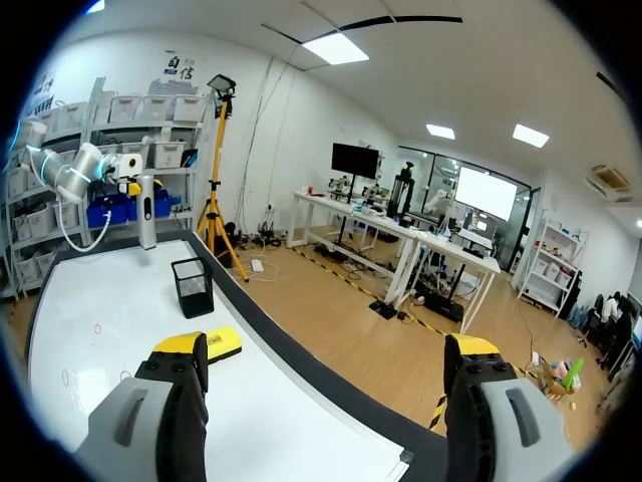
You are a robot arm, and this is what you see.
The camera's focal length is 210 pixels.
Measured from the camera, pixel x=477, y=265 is 133 centimeters away.
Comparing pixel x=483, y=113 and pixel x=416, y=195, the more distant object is pixel x=416, y=195.
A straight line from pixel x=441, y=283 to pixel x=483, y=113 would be 286 centimeters long.
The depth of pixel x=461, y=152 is 438 centimeters.
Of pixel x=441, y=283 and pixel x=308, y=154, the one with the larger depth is pixel x=308, y=154.
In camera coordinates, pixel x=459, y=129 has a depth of 324 centimeters.
